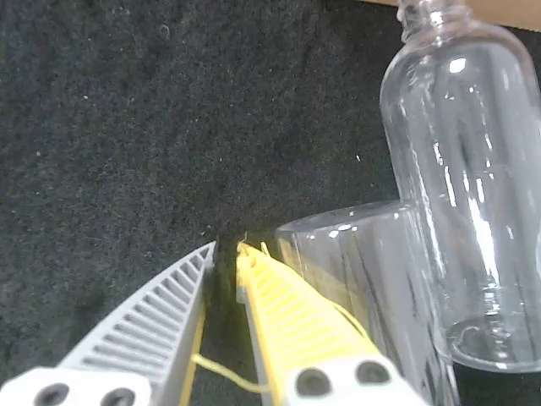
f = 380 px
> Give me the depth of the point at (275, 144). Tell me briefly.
Roughly 13.7 centimeters.
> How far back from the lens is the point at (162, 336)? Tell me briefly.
The point at (162, 336) sits about 9.0 centimeters away.
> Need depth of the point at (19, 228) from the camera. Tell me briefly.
Close to 13.0 centimeters.
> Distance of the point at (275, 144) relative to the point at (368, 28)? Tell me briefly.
About 5.5 centimeters.
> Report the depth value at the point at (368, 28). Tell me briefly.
14.1 centimeters or so.
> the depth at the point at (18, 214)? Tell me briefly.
13.0 centimeters from the camera.
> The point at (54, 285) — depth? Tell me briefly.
Roughly 13.0 centimeters.
